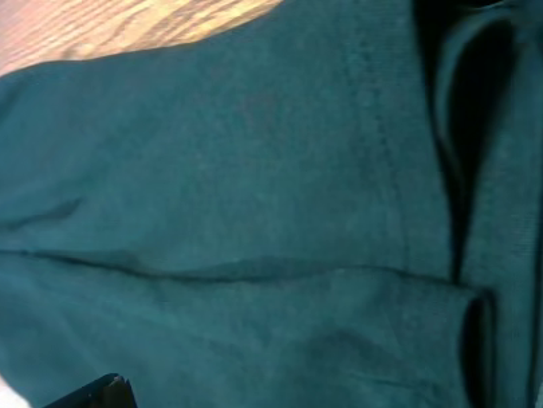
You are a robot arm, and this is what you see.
**Question:** Measure how far the smeared black cloth garment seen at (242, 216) is from the gripper's fingertips. A rough figure will do.
**Answer:** Approx. 3 inches

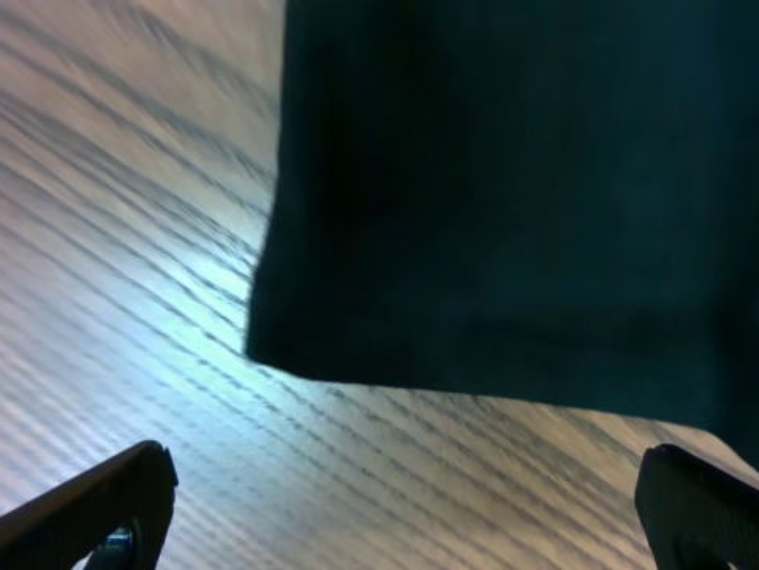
**Question:** Measure how far the smeared black cloth garment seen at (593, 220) is from the gripper's fingertips. A rough figure will do.
**Answer:** Approx. 3 inches

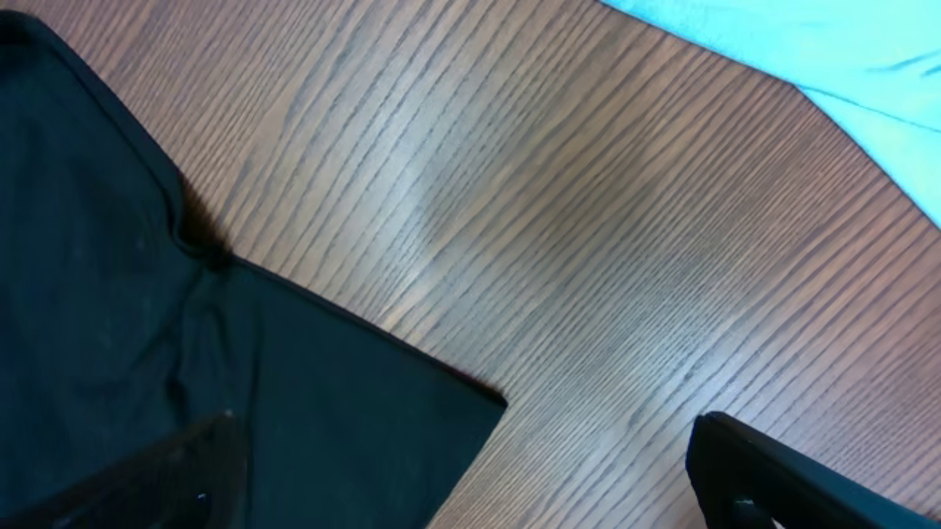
**Question:** Measure how far the smeared black cloth garment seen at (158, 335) is from the gripper's fingertips. A rough figure will do.
**Answer:** Approx. 12 inches

